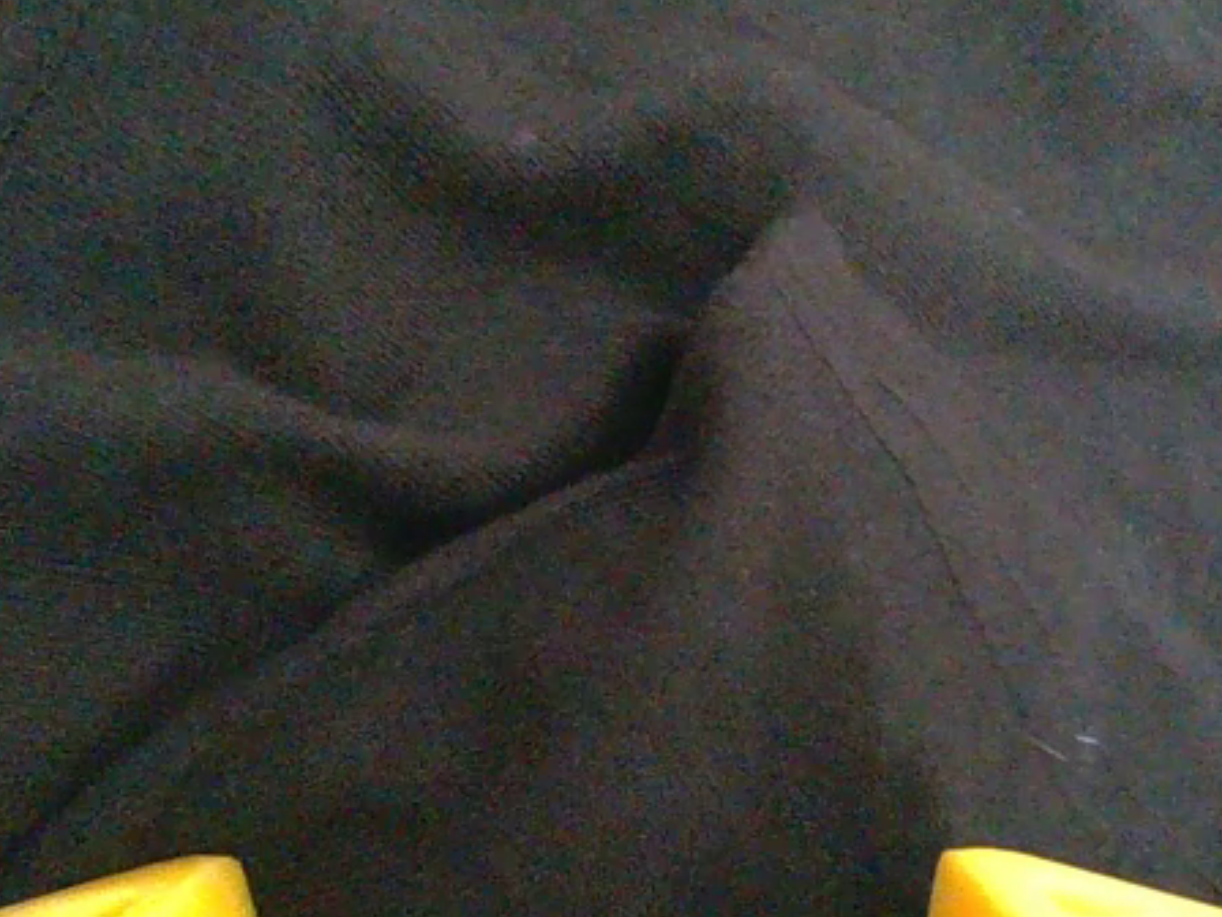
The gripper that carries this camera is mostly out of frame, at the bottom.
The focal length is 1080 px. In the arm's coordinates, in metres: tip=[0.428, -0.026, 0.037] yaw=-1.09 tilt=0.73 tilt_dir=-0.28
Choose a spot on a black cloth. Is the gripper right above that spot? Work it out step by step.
Black cloth: at (571, 405)
Where the gripper would land: (549, 892)
Gap right in the picture ≈ 0.005 m
Gap up in the picture ≈ 0.046 m
Picture right, in the arm's axes = (cos(yaw), sin(yaw)) = (cos(-1.09), sin(-1.09)) = (0.462, -0.887)
Picture up, in the arm's axes = (-sin(yaw), cos(yaw)) = (0.887, 0.462)
Move = gap right · picture right + gap up · picture up = 0.005 · (0.462, -0.887) + 0.046 · (0.887, 0.462) = (0.043, 0.017) m
Target = tip + move = (0.428, -0.026) + (0.043, 0.017) = (0.471, -0.009) m
Distance to move = √(0.043² + 0.017²) = 0.046 m
Lined up (within 0.02 m)? 0.046 ≥ 0.02, so no
